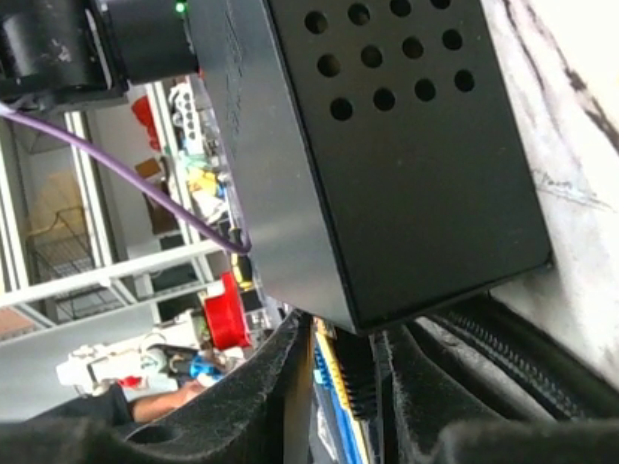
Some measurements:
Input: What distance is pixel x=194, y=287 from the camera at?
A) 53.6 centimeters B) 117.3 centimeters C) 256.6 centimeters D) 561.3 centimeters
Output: C
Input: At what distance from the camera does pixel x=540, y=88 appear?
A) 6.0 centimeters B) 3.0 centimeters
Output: A
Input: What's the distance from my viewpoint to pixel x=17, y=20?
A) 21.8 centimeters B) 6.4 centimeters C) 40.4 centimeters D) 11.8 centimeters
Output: C
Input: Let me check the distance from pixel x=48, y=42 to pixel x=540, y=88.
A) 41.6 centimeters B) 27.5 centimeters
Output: A
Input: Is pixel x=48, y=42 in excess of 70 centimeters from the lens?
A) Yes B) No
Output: B
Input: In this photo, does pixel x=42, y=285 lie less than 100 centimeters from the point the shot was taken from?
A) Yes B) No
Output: B
